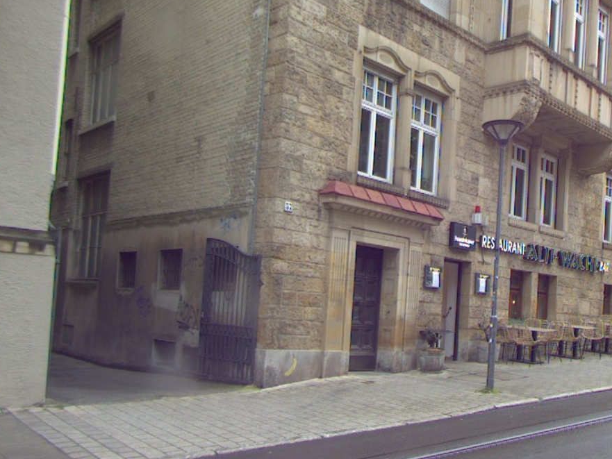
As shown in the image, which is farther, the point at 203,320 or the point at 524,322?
the point at 524,322

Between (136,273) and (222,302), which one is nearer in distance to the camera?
(222,302)

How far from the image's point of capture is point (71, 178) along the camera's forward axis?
59.9 feet

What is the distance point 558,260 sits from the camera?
17.2 metres

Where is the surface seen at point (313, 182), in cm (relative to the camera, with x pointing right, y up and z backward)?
(15, 75, -1150)

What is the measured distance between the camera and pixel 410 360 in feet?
42.6

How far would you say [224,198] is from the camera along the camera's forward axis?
1209 centimetres

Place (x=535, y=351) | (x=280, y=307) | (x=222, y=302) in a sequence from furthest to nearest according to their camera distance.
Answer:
(x=535, y=351), (x=222, y=302), (x=280, y=307)

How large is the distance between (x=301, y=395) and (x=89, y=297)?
27.1 feet

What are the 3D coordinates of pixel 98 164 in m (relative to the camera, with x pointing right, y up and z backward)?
(-4.89, 1.47, -17.00)

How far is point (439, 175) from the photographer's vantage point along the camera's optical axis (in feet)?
46.3

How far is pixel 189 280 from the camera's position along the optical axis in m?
12.6

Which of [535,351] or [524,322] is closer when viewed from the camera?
[524,322]

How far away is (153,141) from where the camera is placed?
14.6 m

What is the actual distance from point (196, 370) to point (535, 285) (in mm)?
9353

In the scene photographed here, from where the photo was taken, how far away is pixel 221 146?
12358 millimetres

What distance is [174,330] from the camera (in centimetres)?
1290

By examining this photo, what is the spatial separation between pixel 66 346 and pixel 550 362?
11425 mm

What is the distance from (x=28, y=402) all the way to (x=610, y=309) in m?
14.9

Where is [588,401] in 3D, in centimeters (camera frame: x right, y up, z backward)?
(405, -236, -936)

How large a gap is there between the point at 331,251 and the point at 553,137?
8.56 meters

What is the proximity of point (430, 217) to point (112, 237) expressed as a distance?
7.09 meters

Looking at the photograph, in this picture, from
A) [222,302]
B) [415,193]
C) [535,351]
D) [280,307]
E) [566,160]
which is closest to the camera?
[280,307]
